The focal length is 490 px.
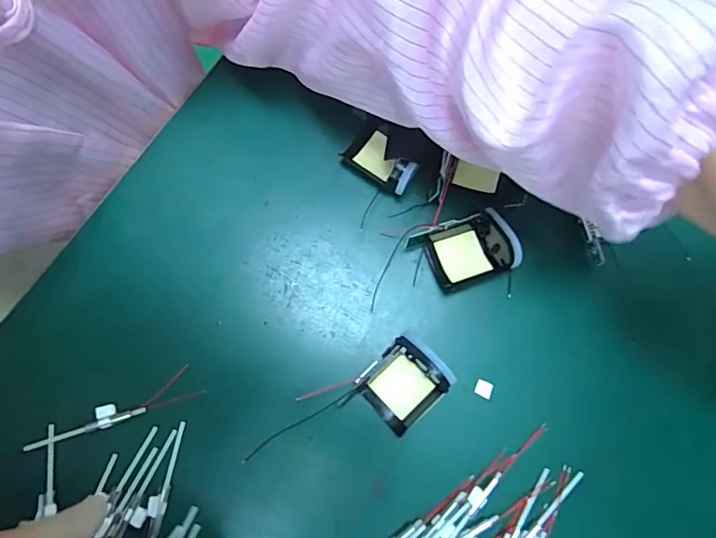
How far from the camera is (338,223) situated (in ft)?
0.926

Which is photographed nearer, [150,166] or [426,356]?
[426,356]

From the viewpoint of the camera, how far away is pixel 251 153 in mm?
288

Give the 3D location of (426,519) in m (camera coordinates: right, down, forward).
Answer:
(0.034, 0.125, 0.243)

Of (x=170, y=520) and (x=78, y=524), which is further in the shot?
(x=170, y=520)

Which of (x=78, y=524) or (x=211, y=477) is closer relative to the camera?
(x=78, y=524)

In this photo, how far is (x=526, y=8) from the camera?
0.184 m

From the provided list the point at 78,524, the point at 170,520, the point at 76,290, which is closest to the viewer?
the point at 78,524

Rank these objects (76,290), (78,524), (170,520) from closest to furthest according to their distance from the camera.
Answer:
(78,524)
(170,520)
(76,290)

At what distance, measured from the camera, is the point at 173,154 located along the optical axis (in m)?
0.284

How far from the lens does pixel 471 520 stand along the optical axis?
24.3 centimetres

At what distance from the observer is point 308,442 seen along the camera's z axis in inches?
10.10

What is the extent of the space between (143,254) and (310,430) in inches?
5.24

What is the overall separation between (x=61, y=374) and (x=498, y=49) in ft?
0.866

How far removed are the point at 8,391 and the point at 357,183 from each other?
0.216 meters

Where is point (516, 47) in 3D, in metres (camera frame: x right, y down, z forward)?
(0.061, -0.085, 0.186)

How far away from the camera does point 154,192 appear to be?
0.278m

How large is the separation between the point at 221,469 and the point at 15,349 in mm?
128

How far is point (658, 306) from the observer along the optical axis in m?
0.272

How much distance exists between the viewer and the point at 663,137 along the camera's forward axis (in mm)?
149

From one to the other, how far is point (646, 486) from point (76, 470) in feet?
0.958

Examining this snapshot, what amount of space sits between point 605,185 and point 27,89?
243mm

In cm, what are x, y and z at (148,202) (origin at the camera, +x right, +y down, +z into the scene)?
(-11.9, -3.7, 27.6)
